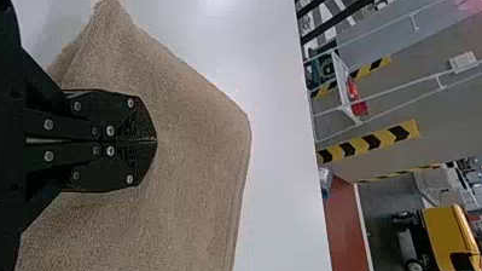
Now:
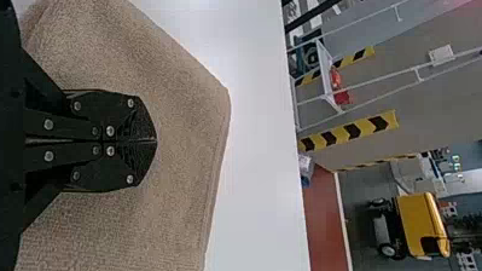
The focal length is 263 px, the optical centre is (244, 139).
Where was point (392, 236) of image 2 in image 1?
[418, 252]
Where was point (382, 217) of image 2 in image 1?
[407, 231]
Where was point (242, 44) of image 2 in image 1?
[261, 60]
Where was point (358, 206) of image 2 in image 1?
[380, 219]
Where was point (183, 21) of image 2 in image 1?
[206, 42]
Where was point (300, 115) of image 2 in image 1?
[316, 127]
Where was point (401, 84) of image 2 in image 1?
[421, 92]
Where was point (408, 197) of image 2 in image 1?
[435, 210]
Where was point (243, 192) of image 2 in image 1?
[267, 206]
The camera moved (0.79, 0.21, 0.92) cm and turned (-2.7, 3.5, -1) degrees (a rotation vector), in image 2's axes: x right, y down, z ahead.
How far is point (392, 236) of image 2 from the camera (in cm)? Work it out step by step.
In image 1: (418, 252)
Lens distortion: small
Without the rotation = (418, 252) rotated by (2.7, -3.5, 1) degrees = (391, 236)
Shift in x = 391 − 392 = -1 px, too small to triangulate
Depth ≈ 345.4 cm
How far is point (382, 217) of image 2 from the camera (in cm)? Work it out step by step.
In image 1: (407, 231)
Lens distortion: small
Without the rotation = (407, 231) rotated by (2.7, -3.5, 1) degrees = (382, 217)
Shift in x = 382 − 382 = 0 px, too small to triangulate
Depth ≈ 404.1 cm
